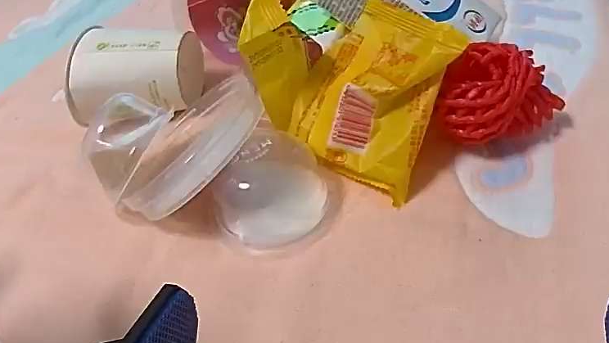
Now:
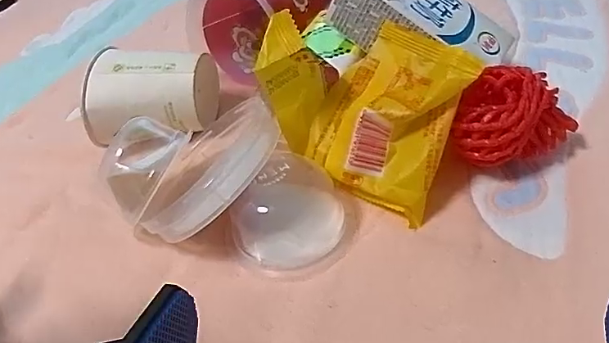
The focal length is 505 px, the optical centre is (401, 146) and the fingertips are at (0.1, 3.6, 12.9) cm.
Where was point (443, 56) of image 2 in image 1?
[428, 32]
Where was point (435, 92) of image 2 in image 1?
[419, 67]
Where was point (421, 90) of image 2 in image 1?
[406, 66]
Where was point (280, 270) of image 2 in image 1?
[262, 248]
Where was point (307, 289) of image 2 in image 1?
[289, 268]
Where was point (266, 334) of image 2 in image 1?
[248, 314]
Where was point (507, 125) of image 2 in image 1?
[492, 102]
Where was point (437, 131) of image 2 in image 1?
[421, 107]
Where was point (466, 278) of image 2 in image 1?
[452, 258]
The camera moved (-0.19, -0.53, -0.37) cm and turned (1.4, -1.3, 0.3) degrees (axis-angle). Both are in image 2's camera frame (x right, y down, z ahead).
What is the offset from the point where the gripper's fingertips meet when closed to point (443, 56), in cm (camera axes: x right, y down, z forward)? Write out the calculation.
Same point in image 1: (428, 32)
Lens distortion: too large to triangulate
Estimated depth ≈ 24.1 cm
Right of the camera = (x - centre x) × depth / focal length = (443 - 401) × 24.1 / 505 = 2.0 cm
Down from the camera = (y - centre y) × depth / focal length = (56 - 146) × 24.1 / 505 = -4.3 cm
Offset = (right, down, depth) - fingertips = (2.0, -4.3, 24.1) - (0.1, 3.6, 12.9) = (1.9, -7.9, 11.2) cm
Would closing now pinch that exact spot? no
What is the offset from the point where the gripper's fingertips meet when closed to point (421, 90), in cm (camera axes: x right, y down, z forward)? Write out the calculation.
Same point in image 1: (406, 66)
Lens distortion: too large to triangulate
Estimated depth ≈ 24.5 cm
Right of the camera = (x - centre x) × depth / focal length = (421 - 401) × 24.5 / 505 = 1.0 cm
Down from the camera = (y - centre y) × depth / focal length = (90 - 146) × 24.5 / 505 = -2.7 cm
Offset = (right, down, depth) - fingertips = (1.0, -2.7, 24.5) - (0.1, 3.6, 12.9) = (0.9, -6.3, 11.6) cm
Would closing now pinch that exact spot? no
